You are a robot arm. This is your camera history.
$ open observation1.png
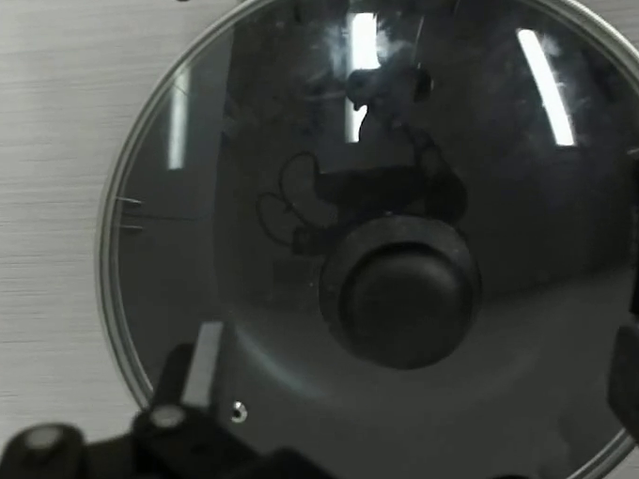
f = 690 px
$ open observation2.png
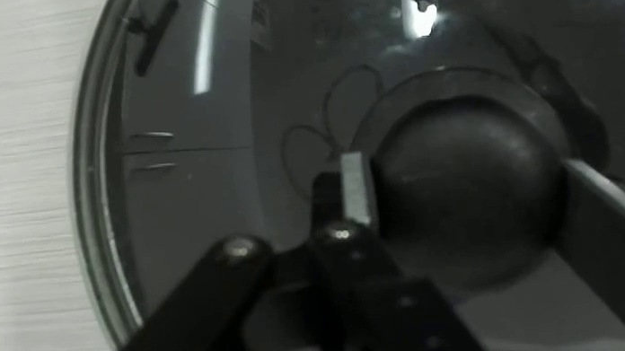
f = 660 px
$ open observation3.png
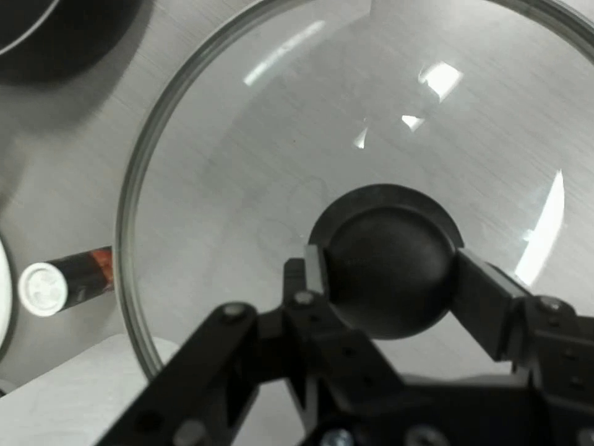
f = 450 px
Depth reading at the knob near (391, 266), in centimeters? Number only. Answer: 15.6
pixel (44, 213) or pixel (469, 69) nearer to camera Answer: pixel (469, 69)
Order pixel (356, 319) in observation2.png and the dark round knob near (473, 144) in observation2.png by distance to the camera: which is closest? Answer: pixel (356, 319) in observation2.png
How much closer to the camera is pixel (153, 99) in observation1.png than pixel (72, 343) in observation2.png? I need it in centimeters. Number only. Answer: 8.8
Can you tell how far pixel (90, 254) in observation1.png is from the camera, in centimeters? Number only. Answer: 40.6
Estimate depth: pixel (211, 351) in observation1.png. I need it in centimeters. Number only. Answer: 13.8
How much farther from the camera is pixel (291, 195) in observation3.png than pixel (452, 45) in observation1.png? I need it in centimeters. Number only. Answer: 11.3
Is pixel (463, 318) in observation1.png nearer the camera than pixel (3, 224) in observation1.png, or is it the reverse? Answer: pixel (463, 318) in observation1.png
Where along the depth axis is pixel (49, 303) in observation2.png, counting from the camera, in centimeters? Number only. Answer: 36.7
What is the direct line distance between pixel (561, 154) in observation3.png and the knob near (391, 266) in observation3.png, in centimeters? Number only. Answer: 25.8
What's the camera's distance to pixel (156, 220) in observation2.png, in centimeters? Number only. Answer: 22.5
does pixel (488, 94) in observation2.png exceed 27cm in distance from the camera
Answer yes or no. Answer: No.
